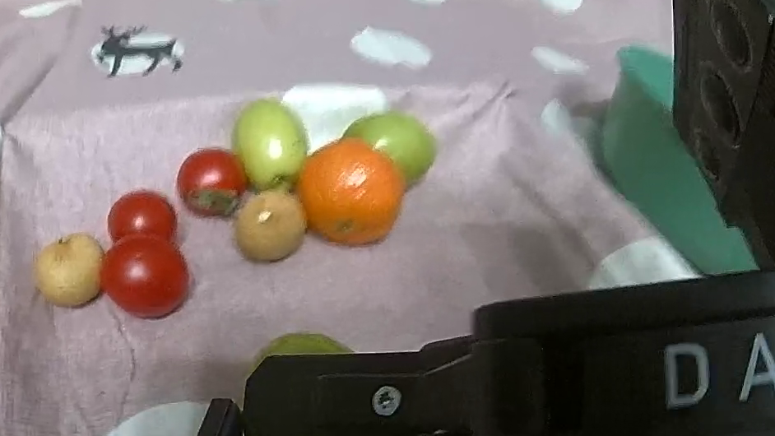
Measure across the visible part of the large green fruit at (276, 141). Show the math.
Actual size ≈ 3.1 cm
Opposite edges: (240, 160), (303, 127)
Size in the image = √((303 - 240)² + (160 - 127)²) = 71 px
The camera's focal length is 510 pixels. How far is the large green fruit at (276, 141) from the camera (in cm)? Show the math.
Depth = focal length · actual size / size in the image = 510 · 3.1 / 71 = 22.3 cm
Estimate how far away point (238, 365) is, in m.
0.162
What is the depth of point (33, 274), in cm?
16.3
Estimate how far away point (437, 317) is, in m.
0.187
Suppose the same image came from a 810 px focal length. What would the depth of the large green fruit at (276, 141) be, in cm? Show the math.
Depth = focal length · actual size / size in the image = 810 · 3.1 / 71 = 35.4 cm
